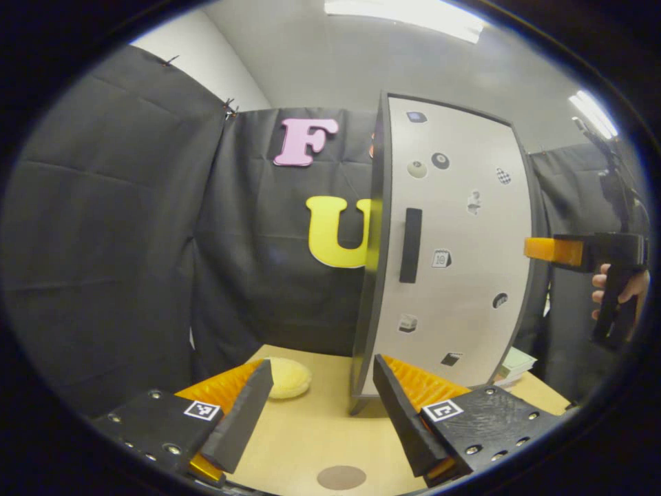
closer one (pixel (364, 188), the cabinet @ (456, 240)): the cabinet @ (456, 240)
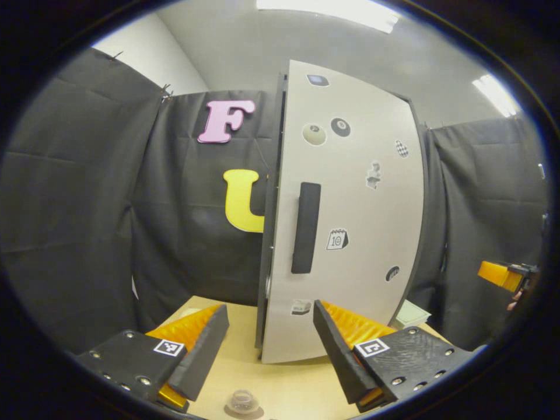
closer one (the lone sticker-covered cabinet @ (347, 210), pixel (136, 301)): the lone sticker-covered cabinet @ (347, 210)
